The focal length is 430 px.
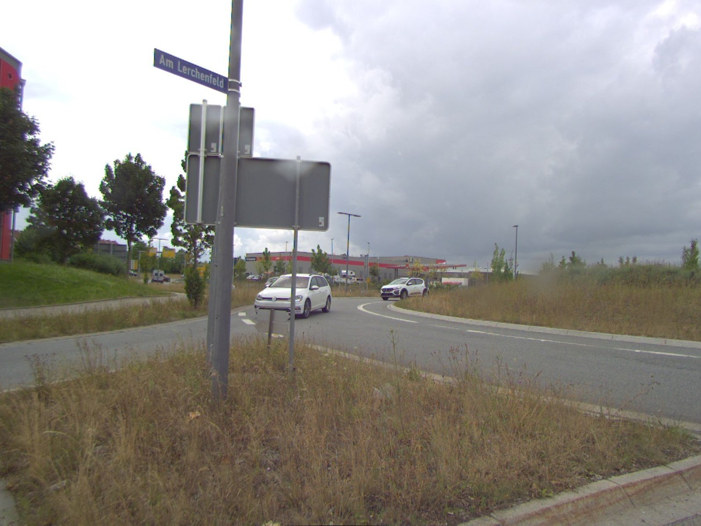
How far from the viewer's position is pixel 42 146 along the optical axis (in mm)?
15264

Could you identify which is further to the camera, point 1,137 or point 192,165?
point 1,137

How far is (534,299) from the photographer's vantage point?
15542 millimetres

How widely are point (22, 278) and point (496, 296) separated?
62.0 feet

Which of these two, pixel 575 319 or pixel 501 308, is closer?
pixel 575 319

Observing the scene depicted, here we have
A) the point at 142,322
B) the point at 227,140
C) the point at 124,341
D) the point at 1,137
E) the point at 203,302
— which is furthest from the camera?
the point at 1,137

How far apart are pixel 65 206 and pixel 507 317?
44127 millimetres

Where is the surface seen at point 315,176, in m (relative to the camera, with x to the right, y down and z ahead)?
(-0.47, -1.11, 5.77)

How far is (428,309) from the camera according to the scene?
1549cm

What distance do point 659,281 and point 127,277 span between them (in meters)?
27.9

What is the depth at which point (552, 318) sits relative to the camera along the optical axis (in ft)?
40.0

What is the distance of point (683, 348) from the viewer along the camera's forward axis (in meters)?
8.60

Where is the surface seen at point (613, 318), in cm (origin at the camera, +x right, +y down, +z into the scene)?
(746, 152, 1243)

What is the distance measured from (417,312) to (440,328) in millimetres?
3930

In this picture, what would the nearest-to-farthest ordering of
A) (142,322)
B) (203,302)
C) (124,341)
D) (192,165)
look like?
(203,302) → (192,165) → (124,341) → (142,322)

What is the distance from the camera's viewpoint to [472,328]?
11093 mm

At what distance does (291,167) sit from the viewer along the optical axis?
18.8ft

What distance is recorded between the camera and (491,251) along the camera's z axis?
188 ft

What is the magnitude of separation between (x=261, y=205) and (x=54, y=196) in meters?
44.2

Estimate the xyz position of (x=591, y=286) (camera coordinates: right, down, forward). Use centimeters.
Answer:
(850, 82, 1546)

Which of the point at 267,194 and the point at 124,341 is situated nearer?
the point at 267,194

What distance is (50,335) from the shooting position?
29.0ft

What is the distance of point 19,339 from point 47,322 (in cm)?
228
